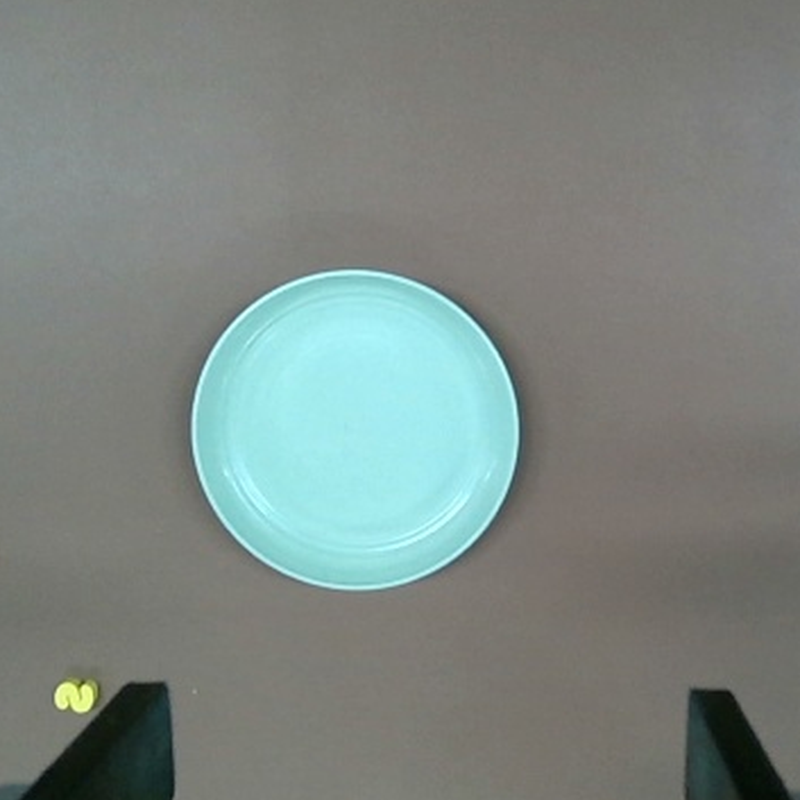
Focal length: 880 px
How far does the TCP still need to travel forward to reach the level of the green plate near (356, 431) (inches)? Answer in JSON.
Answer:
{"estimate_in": 15.5}
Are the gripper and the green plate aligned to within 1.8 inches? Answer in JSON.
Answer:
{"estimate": false}
